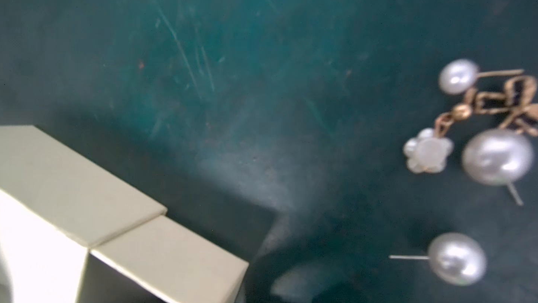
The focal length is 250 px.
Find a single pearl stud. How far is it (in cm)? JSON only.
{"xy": [457, 259], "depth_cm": 7.3}
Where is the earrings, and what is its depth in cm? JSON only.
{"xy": [498, 157], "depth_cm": 6.6}
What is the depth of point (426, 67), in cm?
7.2
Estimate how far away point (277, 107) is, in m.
0.086
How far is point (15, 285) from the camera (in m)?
0.085
